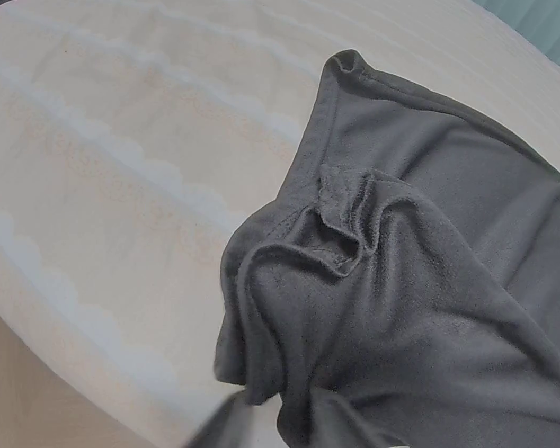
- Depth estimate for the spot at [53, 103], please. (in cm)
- 15.2 cm.
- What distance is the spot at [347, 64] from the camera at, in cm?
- 19.6 cm.
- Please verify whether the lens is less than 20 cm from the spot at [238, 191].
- Yes.
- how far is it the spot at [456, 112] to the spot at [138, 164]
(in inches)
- 10.1 in.
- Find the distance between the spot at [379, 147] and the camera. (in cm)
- 17.5 cm.
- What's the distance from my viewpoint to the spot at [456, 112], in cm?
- 21.6 cm.
